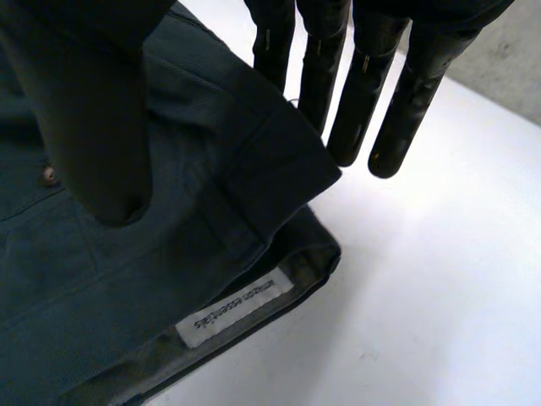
longest side of the small white label near column 211, row 320:
3 inches
the small white label near column 211, row 320 camera distance:
7 inches
